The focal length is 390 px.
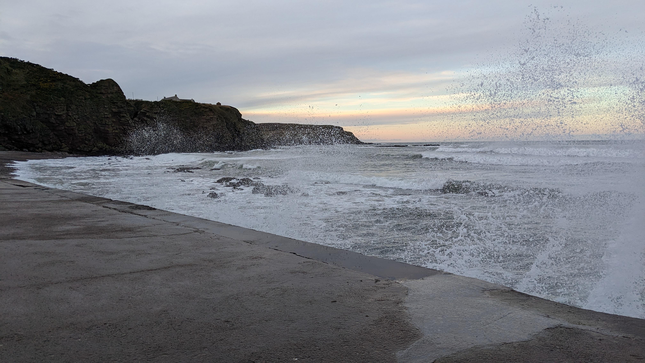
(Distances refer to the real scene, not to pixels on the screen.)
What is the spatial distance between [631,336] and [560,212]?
568cm

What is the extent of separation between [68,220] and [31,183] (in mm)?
6190

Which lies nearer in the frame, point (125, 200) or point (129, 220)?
point (129, 220)

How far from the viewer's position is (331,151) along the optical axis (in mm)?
41625

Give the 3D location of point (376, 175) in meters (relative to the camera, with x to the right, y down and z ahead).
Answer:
(2.15, -0.23, 15.57)

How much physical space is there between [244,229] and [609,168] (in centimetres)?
1951

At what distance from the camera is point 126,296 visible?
246cm

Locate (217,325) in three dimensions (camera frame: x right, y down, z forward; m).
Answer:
(-0.56, 0.77, 2.07)

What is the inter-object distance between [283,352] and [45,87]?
4594 cm

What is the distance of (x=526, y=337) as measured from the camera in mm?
2039

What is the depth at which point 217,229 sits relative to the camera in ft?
16.1

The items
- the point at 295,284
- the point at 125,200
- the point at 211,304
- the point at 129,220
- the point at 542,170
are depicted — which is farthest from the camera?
the point at 542,170

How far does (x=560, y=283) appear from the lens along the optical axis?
3.49m

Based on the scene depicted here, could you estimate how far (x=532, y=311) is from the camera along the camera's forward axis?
2.46 m

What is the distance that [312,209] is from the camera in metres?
7.48

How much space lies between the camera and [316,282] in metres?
2.89

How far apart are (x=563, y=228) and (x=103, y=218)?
21.4 feet

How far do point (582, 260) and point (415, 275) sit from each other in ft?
7.10

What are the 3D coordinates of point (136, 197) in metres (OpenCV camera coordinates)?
(-4.06, 0.36, 8.48)

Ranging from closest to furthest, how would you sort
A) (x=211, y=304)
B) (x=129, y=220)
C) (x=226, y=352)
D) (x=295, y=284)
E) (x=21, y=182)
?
(x=226, y=352), (x=211, y=304), (x=295, y=284), (x=129, y=220), (x=21, y=182)

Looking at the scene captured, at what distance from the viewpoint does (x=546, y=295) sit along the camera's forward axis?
3211 mm

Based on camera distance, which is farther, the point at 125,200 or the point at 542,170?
the point at 542,170

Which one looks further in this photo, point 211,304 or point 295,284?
point 295,284
